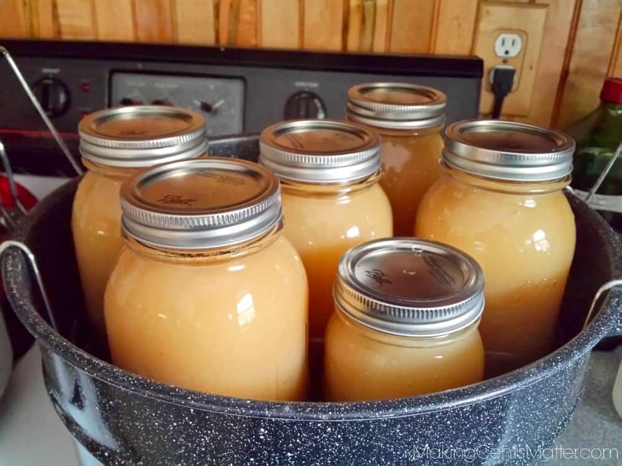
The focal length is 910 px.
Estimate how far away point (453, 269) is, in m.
0.476
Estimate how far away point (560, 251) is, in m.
0.515
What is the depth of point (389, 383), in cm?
45.7
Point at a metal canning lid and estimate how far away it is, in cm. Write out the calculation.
Location: (200, 203)
Edges: (122, 209), (280, 198)
Apparent span = √((280 − 122)² + (209 − 198)²) = 158 px
Actual span ≈ 7.8 cm
Depth = focal length × actual span ÷ apparent span = 910 × 7.8 ÷ 158 = 44.9 cm
